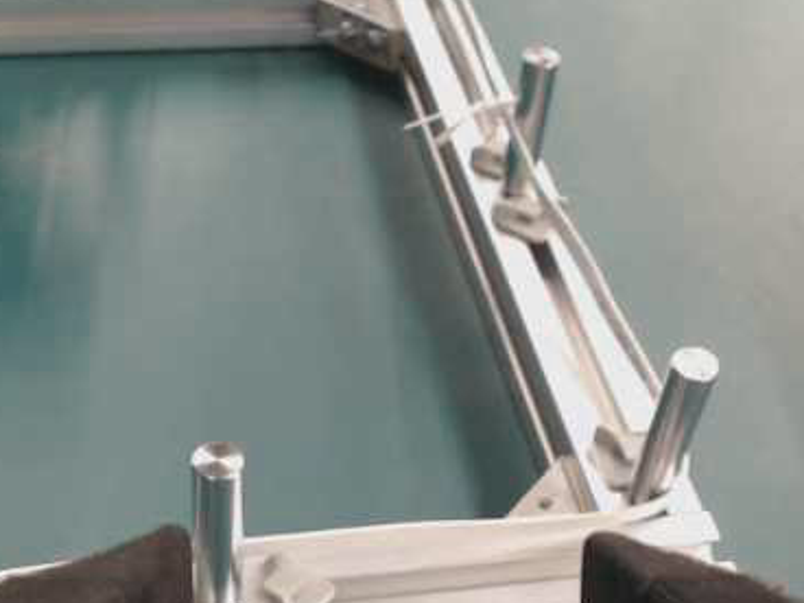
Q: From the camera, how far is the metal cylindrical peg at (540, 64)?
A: 17.6 in
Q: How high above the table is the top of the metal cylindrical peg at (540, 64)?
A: 3.2 in
